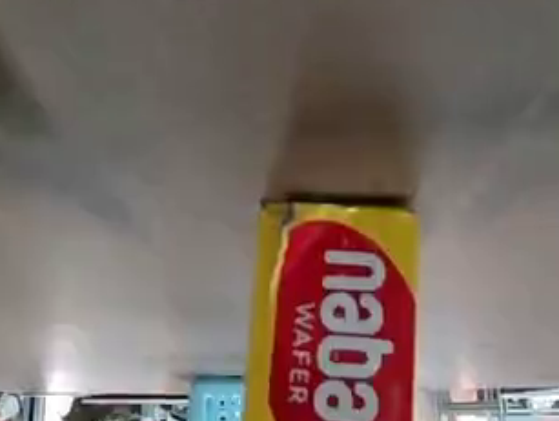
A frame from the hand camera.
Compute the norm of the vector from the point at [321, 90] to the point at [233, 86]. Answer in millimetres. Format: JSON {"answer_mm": 13}
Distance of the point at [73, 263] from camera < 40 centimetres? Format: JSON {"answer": true}
